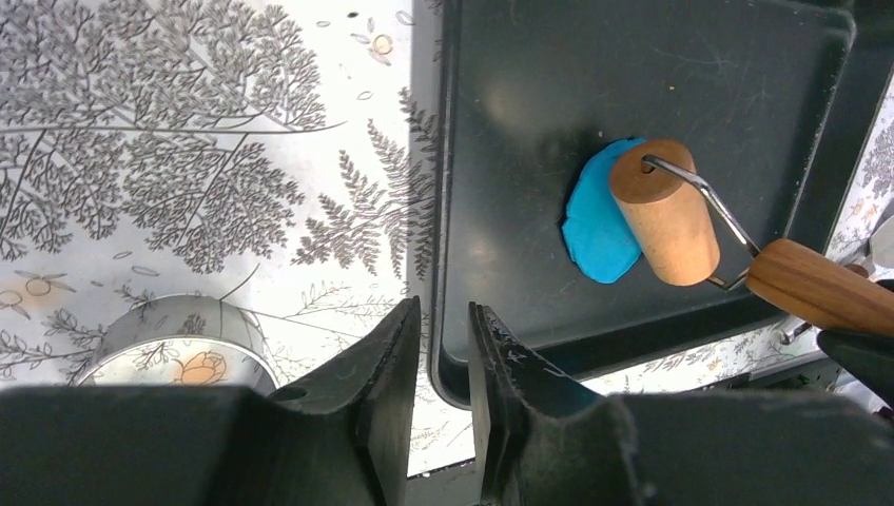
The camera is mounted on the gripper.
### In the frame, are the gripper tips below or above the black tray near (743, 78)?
The gripper tips appear below the black tray near (743, 78) in the frame.

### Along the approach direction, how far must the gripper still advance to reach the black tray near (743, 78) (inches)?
Roughly 7.4 inches.

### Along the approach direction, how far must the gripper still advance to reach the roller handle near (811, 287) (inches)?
Roughly 1.1 inches.

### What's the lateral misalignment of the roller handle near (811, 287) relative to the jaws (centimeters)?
Around 15.3 centimeters to the right.

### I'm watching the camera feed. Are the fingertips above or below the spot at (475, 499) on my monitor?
In the camera image, the fingertips are above the spot at (475, 499).

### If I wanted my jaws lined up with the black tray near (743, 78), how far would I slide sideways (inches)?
Close to 7.4 inches to the right.

